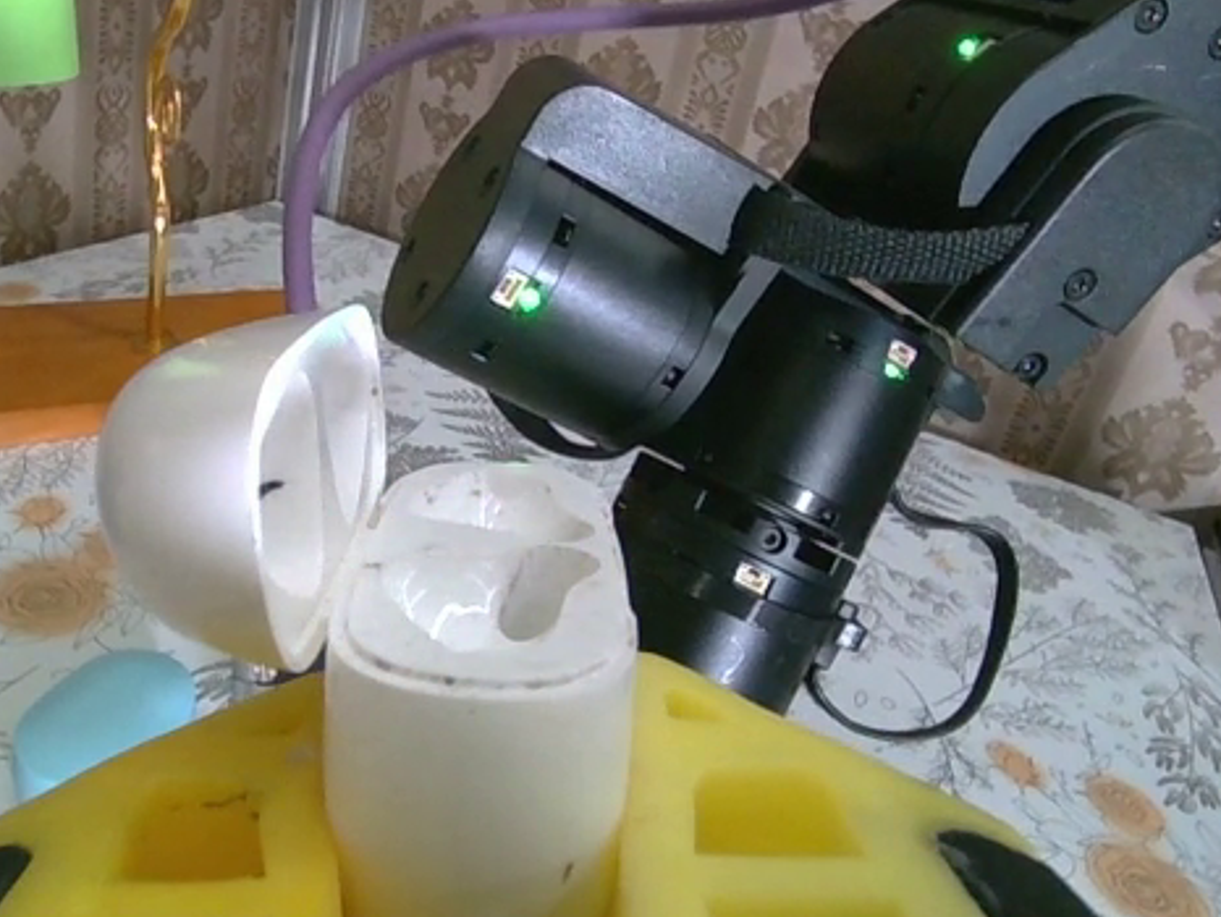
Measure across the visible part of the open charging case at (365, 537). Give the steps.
Actual size ≈ 4.9 cm
Endpoints: (228, 328), (601, 898)
Size in pixels = √((601 − 228)² + (898 − 328)²) = 681 px
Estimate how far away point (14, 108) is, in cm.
63.9
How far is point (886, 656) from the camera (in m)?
0.44
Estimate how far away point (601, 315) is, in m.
0.20
